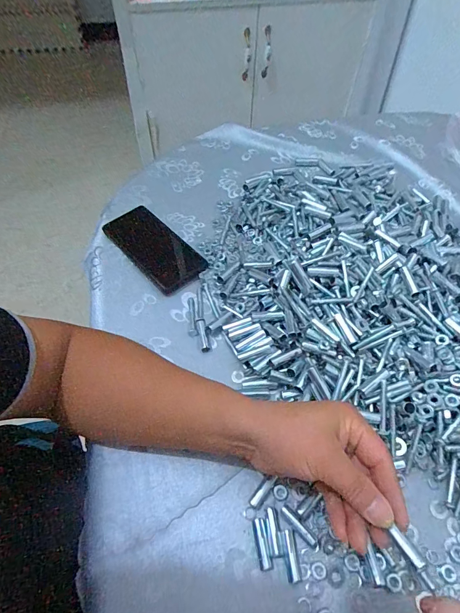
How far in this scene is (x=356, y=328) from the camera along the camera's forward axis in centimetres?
42.2

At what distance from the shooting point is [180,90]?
44.64 inches

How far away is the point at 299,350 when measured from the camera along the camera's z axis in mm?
409

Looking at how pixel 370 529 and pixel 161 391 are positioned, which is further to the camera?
pixel 161 391

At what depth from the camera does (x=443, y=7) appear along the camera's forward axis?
99.0 cm

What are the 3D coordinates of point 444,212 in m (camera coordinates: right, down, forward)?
(0.335, -0.147, 0.563)

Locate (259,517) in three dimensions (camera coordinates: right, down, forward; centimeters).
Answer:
(2.8, 19.7, 33.6)

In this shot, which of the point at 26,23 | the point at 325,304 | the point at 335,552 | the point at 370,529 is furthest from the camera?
the point at 26,23

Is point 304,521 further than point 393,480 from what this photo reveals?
Yes

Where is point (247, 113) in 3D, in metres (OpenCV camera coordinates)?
(0.061, -0.667, 1.243)

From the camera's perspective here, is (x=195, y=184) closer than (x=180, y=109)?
Yes

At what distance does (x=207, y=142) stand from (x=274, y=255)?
32.3cm

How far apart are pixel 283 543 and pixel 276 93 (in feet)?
4.348

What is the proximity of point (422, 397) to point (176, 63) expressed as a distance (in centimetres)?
111.3

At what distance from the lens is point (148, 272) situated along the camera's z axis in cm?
50.7

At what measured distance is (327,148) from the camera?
2.183ft

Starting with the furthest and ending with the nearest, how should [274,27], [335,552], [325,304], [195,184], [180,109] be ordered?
[180,109], [274,27], [195,184], [325,304], [335,552]

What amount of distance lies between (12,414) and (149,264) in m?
0.251

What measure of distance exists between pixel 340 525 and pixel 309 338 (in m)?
0.188

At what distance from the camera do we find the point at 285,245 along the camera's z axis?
0.510 meters

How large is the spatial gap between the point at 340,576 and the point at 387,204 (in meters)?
0.483

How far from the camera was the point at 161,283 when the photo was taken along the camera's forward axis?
49.4cm

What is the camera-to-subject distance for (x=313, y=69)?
122.5 centimetres
